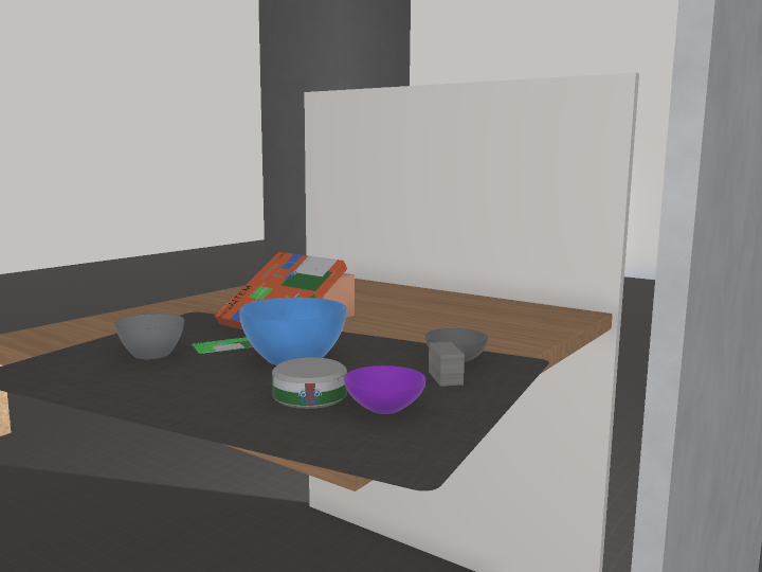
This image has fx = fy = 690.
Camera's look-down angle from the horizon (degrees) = 11
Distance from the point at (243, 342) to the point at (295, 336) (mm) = 180
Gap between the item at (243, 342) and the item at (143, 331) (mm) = 29
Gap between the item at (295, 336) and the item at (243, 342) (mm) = 37
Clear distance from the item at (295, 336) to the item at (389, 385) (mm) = 109
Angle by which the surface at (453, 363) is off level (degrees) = 90
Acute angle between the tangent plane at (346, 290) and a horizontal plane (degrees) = 90
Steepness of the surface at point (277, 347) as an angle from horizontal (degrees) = 61
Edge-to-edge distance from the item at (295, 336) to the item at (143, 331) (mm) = 85
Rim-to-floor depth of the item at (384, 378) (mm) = 30
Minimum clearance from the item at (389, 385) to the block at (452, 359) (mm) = 57
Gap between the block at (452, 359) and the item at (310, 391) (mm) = 116
